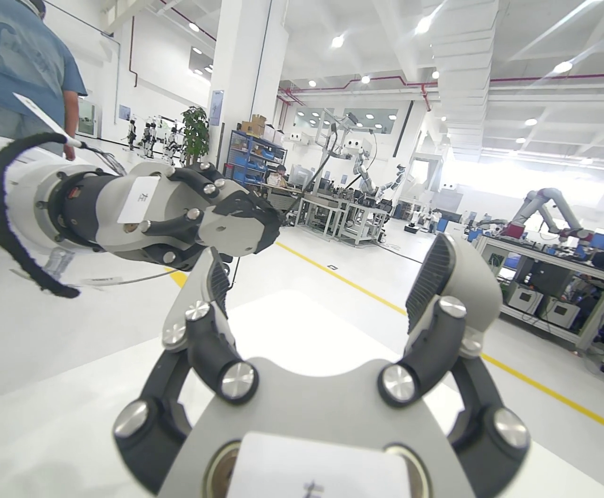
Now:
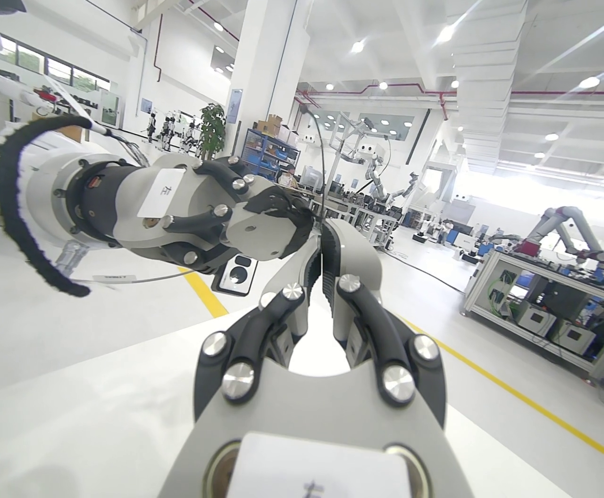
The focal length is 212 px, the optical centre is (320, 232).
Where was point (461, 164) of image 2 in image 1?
[447, 153]
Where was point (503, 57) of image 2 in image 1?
[480, 46]
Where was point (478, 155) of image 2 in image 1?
[463, 144]
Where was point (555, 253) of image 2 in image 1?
[539, 234]
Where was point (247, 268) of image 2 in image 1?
[229, 263]
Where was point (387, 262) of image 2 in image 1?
[381, 255]
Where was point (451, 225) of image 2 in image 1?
[440, 214]
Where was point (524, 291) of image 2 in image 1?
[512, 272]
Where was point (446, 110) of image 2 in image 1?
[428, 101]
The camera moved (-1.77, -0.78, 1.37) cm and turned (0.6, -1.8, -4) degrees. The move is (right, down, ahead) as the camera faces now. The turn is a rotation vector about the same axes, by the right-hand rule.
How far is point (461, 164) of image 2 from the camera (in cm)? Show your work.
Match in image 1: (447, 153)
Lens distortion: small
Corrected for the turn = (447, 153) rotated by (-0.6, 1.8, 4) degrees = (461, 163)
Disparity in y = 163 − 164 = -1 px, too small to triangulate
Depth by eye ≈ 586.1 cm
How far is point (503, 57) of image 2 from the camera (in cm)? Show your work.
Match in image 1: (480, 46)
Lens distortion: small
Corrected for the turn = (480, 46) rotated by (-0.6, 1.8, 4) degrees = (502, 57)
Disparity in x = 502 − 503 = -1 px, too small to triangulate
Depth by eye ≈ 322.8 cm
